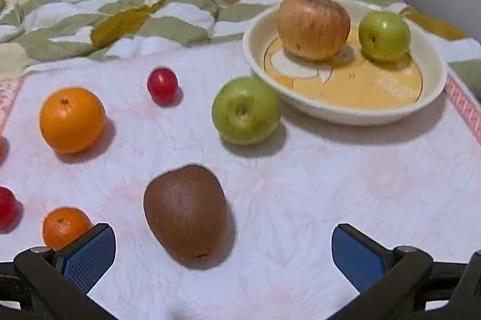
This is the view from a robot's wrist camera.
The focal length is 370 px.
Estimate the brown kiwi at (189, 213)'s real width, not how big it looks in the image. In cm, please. About 5.2 centimetres across.
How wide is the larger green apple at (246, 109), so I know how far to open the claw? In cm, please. It's about 5.3 centimetres across.
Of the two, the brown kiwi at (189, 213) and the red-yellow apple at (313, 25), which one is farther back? The red-yellow apple is the more distant one.
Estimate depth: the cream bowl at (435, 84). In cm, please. About 29.4 centimetres from the camera.
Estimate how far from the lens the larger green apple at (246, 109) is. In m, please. The depth is 0.272 metres.
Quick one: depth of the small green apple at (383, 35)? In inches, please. 12.9 inches from the camera.
